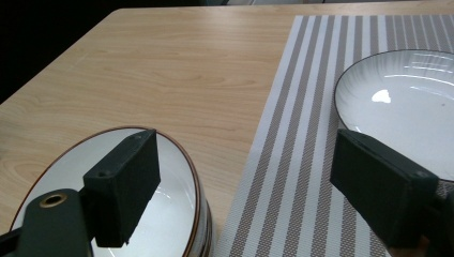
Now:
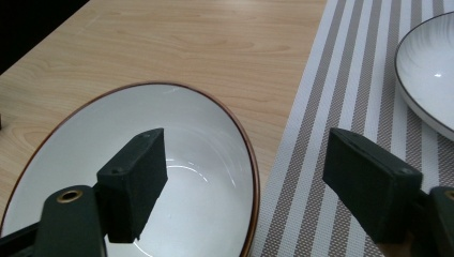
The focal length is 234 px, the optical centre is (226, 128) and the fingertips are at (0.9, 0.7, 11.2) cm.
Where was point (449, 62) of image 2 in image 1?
[380, 95]
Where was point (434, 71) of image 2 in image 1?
[369, 102]
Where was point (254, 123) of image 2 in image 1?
[222, 150]
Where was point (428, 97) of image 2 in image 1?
[364, 124]
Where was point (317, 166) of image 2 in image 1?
[274, 186]
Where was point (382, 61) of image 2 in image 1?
[330, 93]
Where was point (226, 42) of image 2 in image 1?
[201, 77]
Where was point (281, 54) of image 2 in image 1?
[247, 87]
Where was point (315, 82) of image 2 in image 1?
[275, 112]
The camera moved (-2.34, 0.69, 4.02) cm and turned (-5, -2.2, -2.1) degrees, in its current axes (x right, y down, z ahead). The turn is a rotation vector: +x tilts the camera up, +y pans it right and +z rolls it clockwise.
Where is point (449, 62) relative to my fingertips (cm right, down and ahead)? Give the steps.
Match in image 1: (380, 95)
Lens distortion: small
With the camera's turn undone = (380, 95) rotated by (5, 2.2, 2.1) degrees = (397, 79)
Disparity in x = 397 - 449 = -52 px
Pixels from centre = 397 - 226 = 171 px
Depth = (focal length * move right - pixels from centre * move ahead) / disparity = (234 * (-2.34) - 171 * 4.02) / (-52) = (-547.56 - 687.42) / (-52) = -1234.98 / (-52) = 23.7 cm
Right of the camera ~ 22.8 cm
Down from the camera ~ -6.7 cm
Offset = (right, down, depth) - fingertips = (22.8, -6.7, 23.7) - (0.9, 0.7, 11.2) = (21.9, -7.4, 12.5) cm
Between the fingers? no
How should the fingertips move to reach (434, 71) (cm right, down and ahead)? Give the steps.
Match in image 1: (369, 102)
Lens distortion: small
With the camera's turn undone = (369, 102) rotated by (5, 2.2, 2.1) degrees = (385, 86)
Disparity in x = 385 - 434 = -49 px
Pixels from centre = 385 - 226 = 159 px
Depth = (focal length * move right - pixels from centre * move ahead) / disparity = (234 * (-2.34) - 159 * 4.02) / (-49) = (-547.56 - 639.18) / (-49) = -1186.74 / (-49) = 24.2 cm
Right of the camera ~ 21.7 cm
Down from the camera ~ -6.0 cm
Offset = (right, down, depth) - fingertips = (21.7, -6.0, 24.2) - (0.9, 0.7, 11.2) = (20.8, -6.7, 13.0) cm
Between the fingers? no
